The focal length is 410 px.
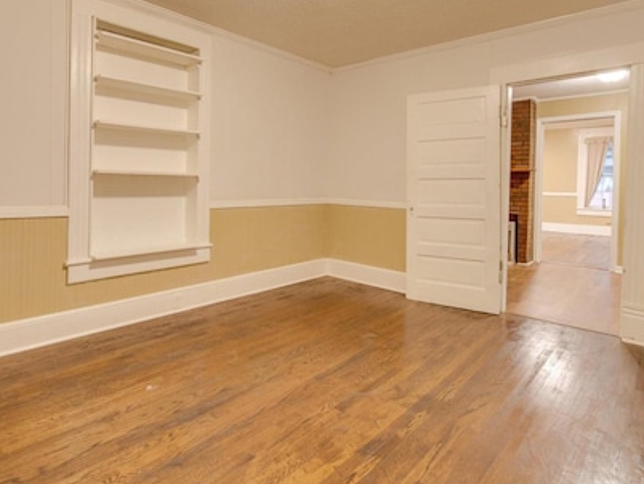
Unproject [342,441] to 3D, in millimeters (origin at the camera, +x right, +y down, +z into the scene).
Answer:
(81, 868, 1964)

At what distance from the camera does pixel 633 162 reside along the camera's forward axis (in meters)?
3.07

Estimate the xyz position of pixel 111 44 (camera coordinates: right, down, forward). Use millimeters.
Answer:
(-1639, -1540, 2887)

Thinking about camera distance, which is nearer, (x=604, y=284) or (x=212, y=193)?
(x=212, y=193)

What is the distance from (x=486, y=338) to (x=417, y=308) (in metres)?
0.80

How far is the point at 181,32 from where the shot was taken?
10.5 feet

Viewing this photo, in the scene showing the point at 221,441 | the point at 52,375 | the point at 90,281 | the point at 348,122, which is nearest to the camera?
the point at 221,441

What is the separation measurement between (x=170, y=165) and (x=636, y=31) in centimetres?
383

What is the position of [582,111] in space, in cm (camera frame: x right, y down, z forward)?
(405, -208, 628)

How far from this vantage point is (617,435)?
6.85ft

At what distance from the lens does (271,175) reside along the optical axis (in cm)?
428

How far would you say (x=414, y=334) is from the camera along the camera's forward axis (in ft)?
10.8

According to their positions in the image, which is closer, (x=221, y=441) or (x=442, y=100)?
(x=221, y=441)

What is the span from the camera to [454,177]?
3.85 metres

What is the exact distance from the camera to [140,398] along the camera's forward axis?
7.36ft

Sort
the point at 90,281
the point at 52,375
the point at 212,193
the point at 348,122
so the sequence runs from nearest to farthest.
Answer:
the point at 52,375
the point at 90,281
the point at 212,193
the point at 348,122

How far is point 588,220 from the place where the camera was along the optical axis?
9.69 meters

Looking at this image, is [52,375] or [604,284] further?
[604,284]

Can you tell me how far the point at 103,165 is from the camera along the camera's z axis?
303cm

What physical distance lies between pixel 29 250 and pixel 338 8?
2884 mm

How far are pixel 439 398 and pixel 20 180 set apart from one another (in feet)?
9.53

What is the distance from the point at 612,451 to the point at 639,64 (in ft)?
8.73

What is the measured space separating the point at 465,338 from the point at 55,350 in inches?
113
